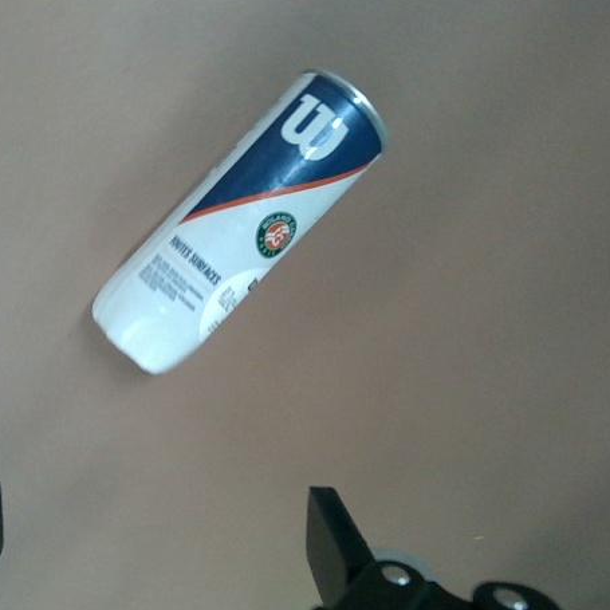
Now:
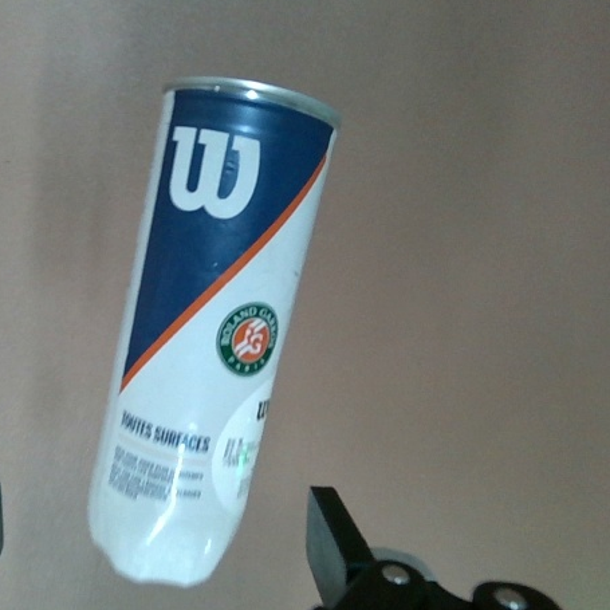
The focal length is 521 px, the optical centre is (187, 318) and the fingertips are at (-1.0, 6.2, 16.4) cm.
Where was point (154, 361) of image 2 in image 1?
[216, 214]
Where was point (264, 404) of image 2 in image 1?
[256, 282]
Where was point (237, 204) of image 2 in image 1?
[317, 155]
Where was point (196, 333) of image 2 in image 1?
[251, 212]
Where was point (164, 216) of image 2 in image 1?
[271, 137]
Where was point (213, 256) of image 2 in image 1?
[287, 175]
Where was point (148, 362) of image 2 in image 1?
[211, 213]
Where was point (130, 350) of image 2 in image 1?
[202, 201]
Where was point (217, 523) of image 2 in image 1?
[189, 336]
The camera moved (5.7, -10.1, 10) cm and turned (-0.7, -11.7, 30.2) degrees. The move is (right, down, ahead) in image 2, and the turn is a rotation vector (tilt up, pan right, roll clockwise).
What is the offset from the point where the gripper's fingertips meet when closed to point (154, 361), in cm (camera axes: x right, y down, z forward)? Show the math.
In image 1: (216, 214)
Lens distortion: small
With the camera's turn undone = (216, 214) rotated by (0.7, 11.7, -30.2) degrees = (260, 177)
Disparity in y = 177 - 361 = -184 px
Pixels from centre = 177 - 318 = -141 px
Depth = (focal length · move down - pixels from centre · move ahead) / disparity = (521 · (-10.1) - (-141) · 10) / (-184) = (-5262.1 - (-1410)) / (-184) = -3852.1 / (-184) = 20.9 cm
Right of the camera = (x - centre x) · depth / focal length = (154 - 187) · 20.9 / 521 = -1.3 cm
Down from the camera = (y - centre y) · depth / focal length = (361 - 318) · 20.9 / 521 = 1.7 cm
From the fingertips = (right, down, depth) - fingertips = (-1.3, 1.7, 20.9) - (-1.0, 6.2, 16.4) = (-0.3, -4.5, 4.5) cm
Between the fingers? no
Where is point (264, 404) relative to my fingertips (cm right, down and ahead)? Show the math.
In image 1: (256, 282)
Lens distortion: small
With the camera's turn undone = (256, 282) rotated by (0.7, 11.7, -30.2) degrees = (333, 215)
Disparity in y = 215 - 404 = -189 px
Pixels from centre = 215 - 318 = -103 px
Depth = (focal length · move down - pixels from centre · move ahead) / disparity = (521 · (-10.1) - (-103) · 10) / (-189) = (-5262.1 - (-1030)) / (-189) = -4232.1 / (-189) = 22.4 cm
Right of the camera = (x - centre x) · depth / focal length = (264 - 187) · 22.4 / 521 = 3.3 cm
Down from the camera = (y - centre y) · depth / focal length = (404 - 318) · 22.4 / 521 = 3.7 cm
From the fingertips = (right, down, depth) - fingertips = (3.3, 3.7, 22.4) - (-1.0, 6.2, 16.4) = (4.3, -2.5, 6.0) cm
Between the fingers? no
